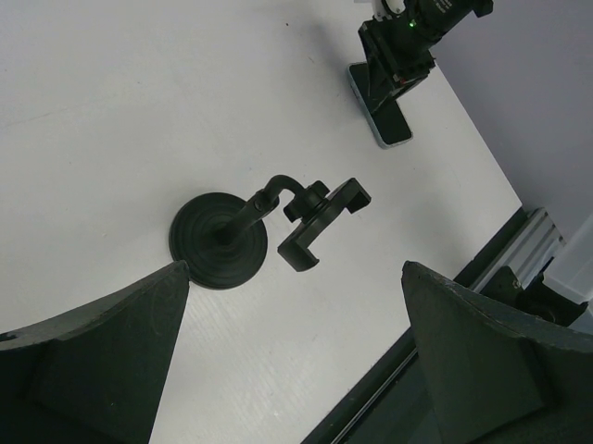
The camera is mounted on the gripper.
The spot at pixel [467, 273] sits 0.598 meters from the camera.
Looking at the spot at pixel [102, 348] and the spot at pixel [565, 88], the camera sits closer to the spot at pixel [102, 348].
Measured from the camera, the closer of the spot at pixel [549, 288] and the spot at pixel [487, 325] is the spot at pixel [487, 325].
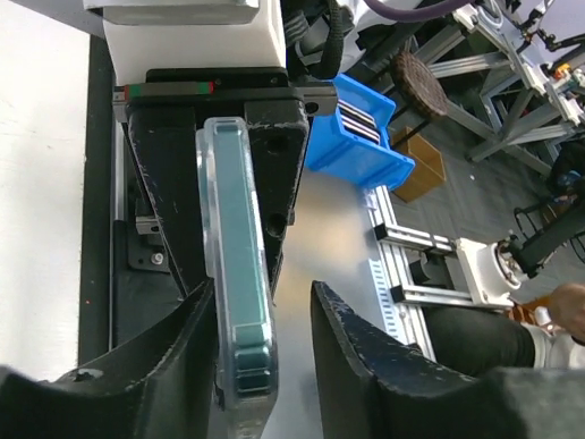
The spot at pixel [172, 2] sits 0.115 meters from the camera.
Looking at the spot at pixel [163, 51] and the spot at pixel [311, 239], the camera sits closer to the spot at pixel [163, 51].
Measured from the camera, the closer of the spot at pixel [457, 67] and the spot at pixel [192, 132] is the spot at pixel [192, 132].
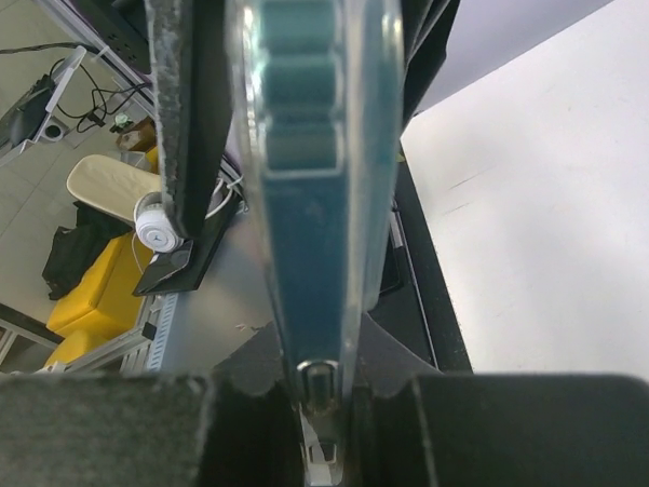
The spot at pixel [596, 52] sits 0.563 meters from the camera.
Looking at the spot at pixel [278, 249] and the spot at pixel [424, 343], the camera sits closer to the spot at pixel [278, 249].
Measured from the camera, the closer of the spot at pixel [216, 162] and the spot at pixel [15, 23] is the spot at pixel [216, 162].
